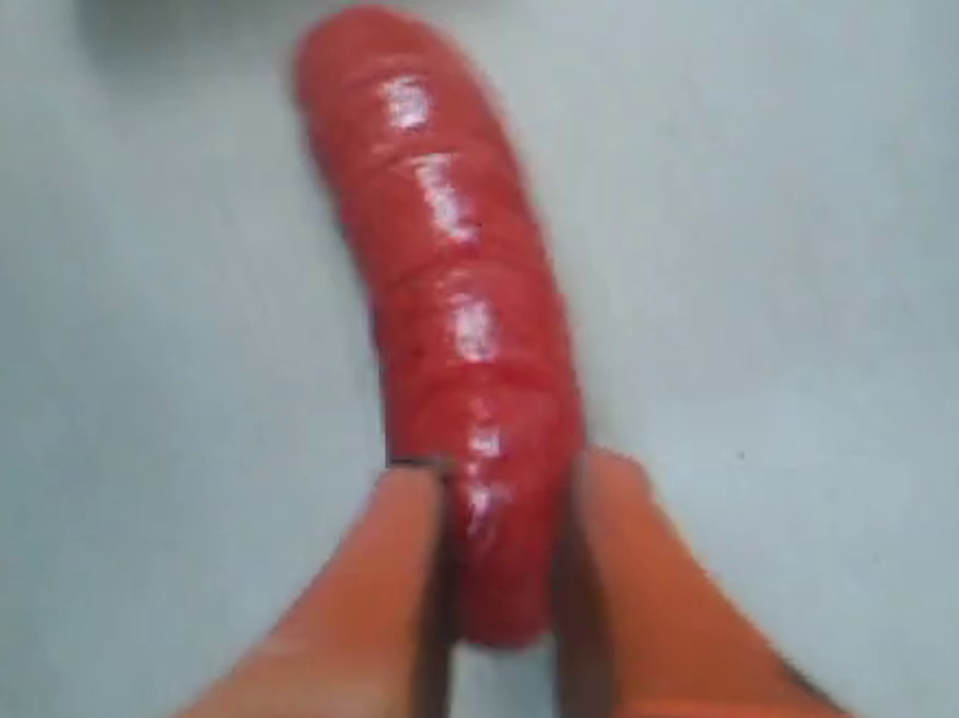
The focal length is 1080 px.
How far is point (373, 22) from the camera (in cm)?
16.4
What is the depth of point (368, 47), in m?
0.160
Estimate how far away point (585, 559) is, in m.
0.094
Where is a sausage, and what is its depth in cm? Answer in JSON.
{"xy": [454, 296], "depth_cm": 14.3}
